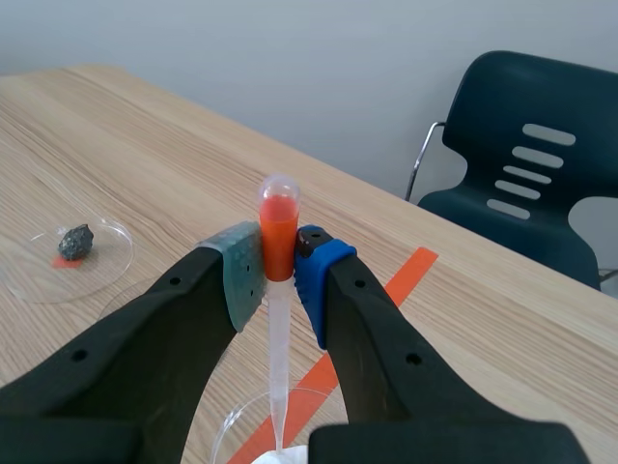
Work out how far pixel (85, 119) is from the camera's viewpoint. In mm, please. -> About 507 mm.
Camera-to-pixel (91, 85) range, in mm? -> About 602 mm.
How far away does pixel (563, 252) sit from the point where this was shot, in mm? -> About 894 mm.
I want to know how far pixel (563, 252) is from pixel (525, 377). In mm, please. -> About 774 mm.
Distance of pixel (359, 88) from the lens, in mm? -> About 947 mm.
